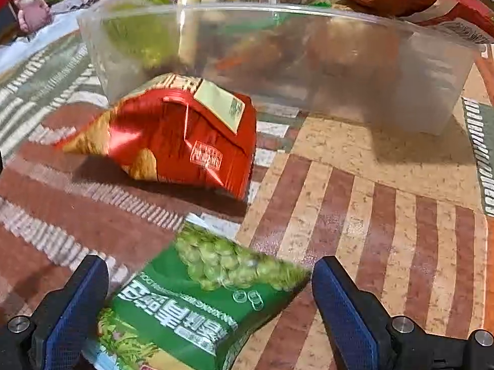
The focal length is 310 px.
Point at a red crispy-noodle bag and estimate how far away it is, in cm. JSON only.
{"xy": [179, 128], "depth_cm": 14.2}
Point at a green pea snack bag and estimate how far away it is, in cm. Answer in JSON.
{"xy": [173, 331], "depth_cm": 8.9}
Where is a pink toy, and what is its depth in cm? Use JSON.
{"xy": [33, 12], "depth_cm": 83.6}
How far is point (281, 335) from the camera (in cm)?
9.9
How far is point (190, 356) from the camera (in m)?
0.082
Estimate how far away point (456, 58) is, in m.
0.120
